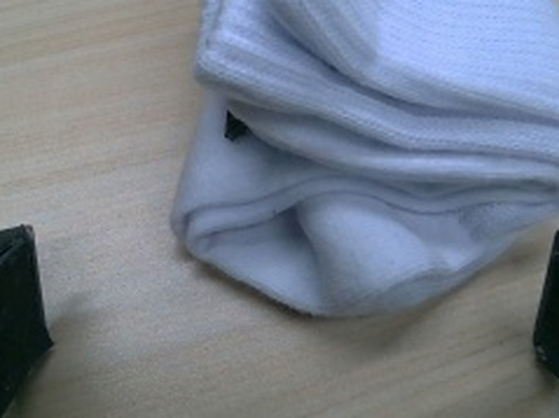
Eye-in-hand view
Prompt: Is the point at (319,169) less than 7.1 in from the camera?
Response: Yes

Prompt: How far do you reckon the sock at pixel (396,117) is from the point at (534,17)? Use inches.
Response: Around 1.4 in

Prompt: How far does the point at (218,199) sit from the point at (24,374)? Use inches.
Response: Around 1.8 in

